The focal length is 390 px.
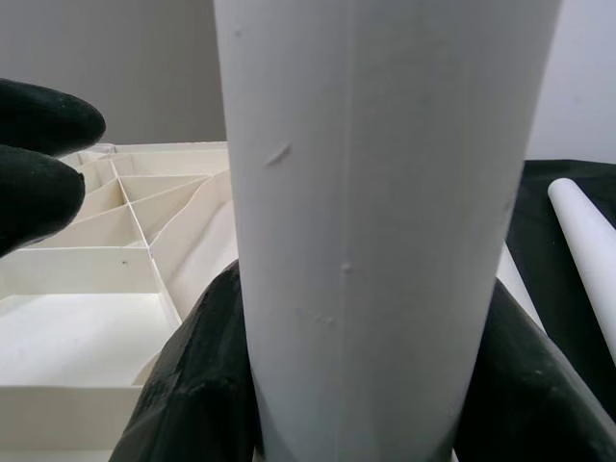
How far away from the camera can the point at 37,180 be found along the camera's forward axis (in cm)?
10.0

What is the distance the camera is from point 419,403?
5.5 cm

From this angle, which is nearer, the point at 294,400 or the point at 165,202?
the point at 294,400

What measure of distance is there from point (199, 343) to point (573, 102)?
557mm

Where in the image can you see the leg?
[376,211]

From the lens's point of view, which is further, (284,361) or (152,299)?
(152,299)

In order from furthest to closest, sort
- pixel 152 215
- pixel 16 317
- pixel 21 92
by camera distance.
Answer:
pixel 152 215
pixel 16 317
pixel 21 92

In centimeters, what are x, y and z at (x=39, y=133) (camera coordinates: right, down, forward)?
(-9.3, -3.3, 13.6)

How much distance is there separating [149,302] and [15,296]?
102mm

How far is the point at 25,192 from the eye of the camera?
0.097 meters

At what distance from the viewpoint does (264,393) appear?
6.0 cm

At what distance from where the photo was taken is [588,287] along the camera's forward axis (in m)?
0.263

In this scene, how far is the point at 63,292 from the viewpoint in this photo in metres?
0.291

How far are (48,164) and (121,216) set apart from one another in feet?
0.916

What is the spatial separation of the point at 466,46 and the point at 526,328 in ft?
0.144

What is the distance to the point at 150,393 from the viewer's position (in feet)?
0.187

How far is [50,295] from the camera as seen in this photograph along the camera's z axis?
0.290 metres

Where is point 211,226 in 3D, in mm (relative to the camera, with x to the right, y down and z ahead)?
(-98, 0, 400)
